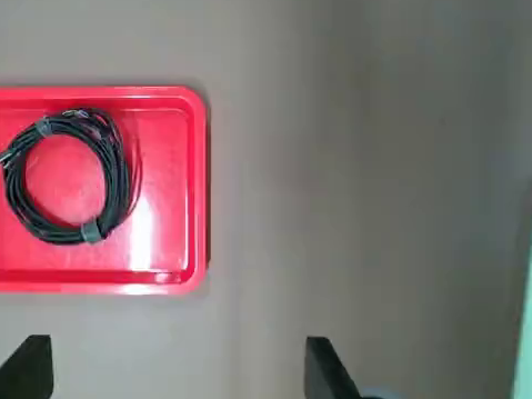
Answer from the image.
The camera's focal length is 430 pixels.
Prompt: How far do I shift left or right to line up with the red tray seen at (152, 252)?
Response: left: 2.8 inches

Prompt: What is the remaining forward travel for the fingers to reach the red tray seen at (152, 252)?
Response: 16.8 inches

